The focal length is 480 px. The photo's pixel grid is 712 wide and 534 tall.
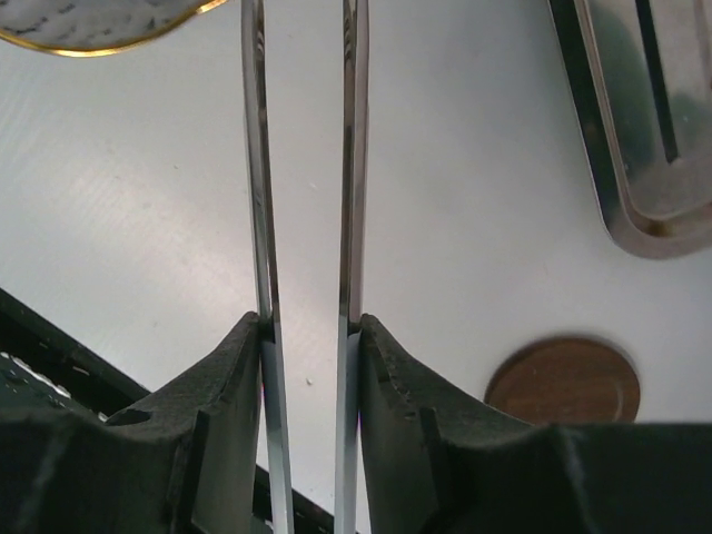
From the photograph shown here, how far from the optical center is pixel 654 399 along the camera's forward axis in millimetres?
299

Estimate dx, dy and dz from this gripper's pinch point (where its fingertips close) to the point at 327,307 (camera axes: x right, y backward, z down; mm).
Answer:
(-3, -121, 6)

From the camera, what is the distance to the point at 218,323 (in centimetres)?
26.9

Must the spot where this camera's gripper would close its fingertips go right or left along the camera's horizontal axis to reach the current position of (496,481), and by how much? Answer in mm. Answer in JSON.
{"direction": "right", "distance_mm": 25}

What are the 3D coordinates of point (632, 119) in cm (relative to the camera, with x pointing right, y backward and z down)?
(13.4, -24.3, -7.2)

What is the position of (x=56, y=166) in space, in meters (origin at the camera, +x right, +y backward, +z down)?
(-0.155, -0.235, -0.052)

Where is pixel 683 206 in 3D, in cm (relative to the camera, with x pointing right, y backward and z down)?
(16.8, -26.0, -3.1)

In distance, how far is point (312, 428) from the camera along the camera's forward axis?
0.971 feet

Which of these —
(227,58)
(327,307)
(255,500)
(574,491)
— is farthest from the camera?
(327,307)

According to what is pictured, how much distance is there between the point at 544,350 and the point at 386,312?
9.2cm

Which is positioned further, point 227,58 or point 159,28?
point 227,58

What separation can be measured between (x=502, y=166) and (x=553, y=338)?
105mm

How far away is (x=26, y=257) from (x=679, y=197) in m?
0.349

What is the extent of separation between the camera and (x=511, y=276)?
0.268 metres

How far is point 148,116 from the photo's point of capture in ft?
0.755

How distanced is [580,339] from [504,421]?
0.233 metres

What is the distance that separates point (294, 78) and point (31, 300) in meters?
0.193

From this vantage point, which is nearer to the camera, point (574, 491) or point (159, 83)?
point (574, 491)

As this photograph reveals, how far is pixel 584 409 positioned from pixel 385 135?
19.9cm

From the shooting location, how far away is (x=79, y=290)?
25.8 cm

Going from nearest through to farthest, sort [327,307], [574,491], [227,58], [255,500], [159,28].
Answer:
[574,491]
[255,500]
[159,28]
[227,58]
[327,307]

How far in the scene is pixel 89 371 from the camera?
0.909 feet

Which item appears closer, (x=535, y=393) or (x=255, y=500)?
(x=255, y=500)

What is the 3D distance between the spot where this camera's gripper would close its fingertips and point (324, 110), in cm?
12.7

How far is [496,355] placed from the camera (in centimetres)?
28.4

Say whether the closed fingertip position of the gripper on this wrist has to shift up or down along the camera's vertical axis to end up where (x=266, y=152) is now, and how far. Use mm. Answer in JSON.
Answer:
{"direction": "up", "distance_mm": 74}

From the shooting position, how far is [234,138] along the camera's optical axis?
9.29 inches
